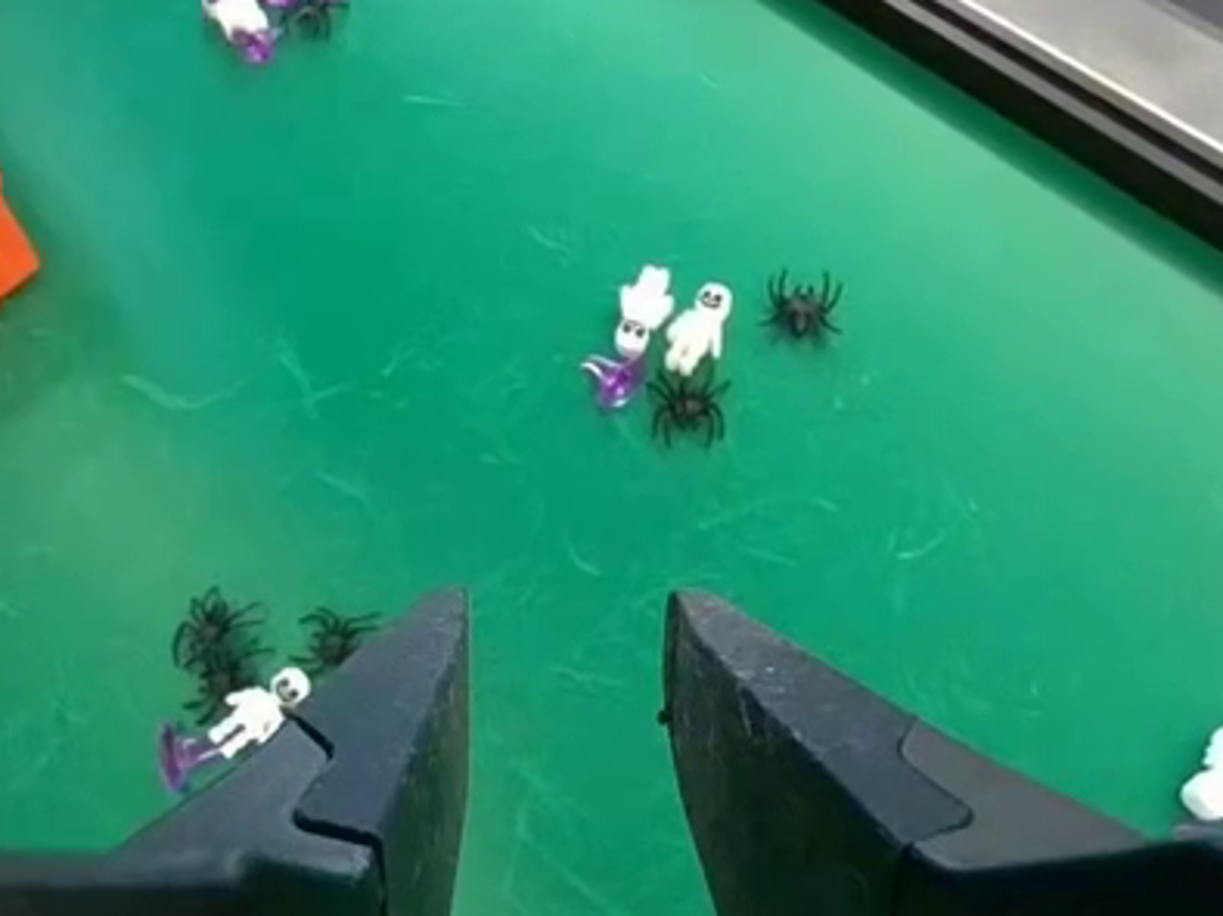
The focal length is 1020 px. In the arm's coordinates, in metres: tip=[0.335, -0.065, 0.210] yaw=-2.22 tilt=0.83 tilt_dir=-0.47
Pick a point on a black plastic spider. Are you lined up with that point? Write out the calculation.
Black plastic spider: pixel (799, 305)
Going straight down, the gripper lands at: (667, 850)
Offset right in the picture ≈ 0.062 m
Offset up in the picture ≈ 0.185 m
Picture right, in the arm's axes = (cos(yaw), sin(yaw)) = (cos(-2.22), sin(-2.22)) = (-0.605, -0.797)
Picture up, in the arm's axes = (-sin(yaw), cos(yaw)) = (0.797, -0.605)
Move = offset right * picture right + offset up * picture up = 0.062 * (-0.605, -0.797) + 0.185 * (0.797, -0.605) = (0.110, -0.161) m
Target = tip + move = (0.335, -0.065) + (0.110, -0.161) = (0.445, -0.226) m
Distance to move = sqrt(0.110^2 + (-0.161)^2) = 0.195 m
Lined up (within 0.02 m)? 0.195 >= 0.02, so no
